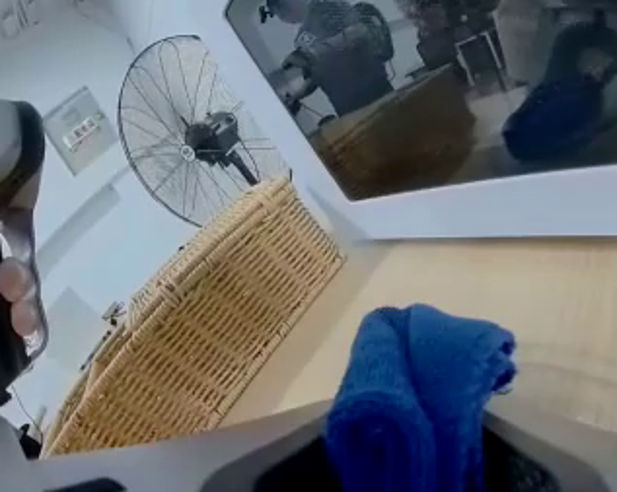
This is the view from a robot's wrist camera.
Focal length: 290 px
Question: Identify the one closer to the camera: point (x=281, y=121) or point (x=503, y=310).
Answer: point (x=503, y=310)

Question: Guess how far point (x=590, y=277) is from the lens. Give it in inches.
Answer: 4.0

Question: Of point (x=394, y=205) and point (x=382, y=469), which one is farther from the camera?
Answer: point (x=394, y=205)

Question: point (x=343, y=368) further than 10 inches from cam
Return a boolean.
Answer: false

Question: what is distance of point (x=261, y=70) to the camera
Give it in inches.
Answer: 7.8

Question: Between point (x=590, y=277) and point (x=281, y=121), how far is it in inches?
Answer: 9.1

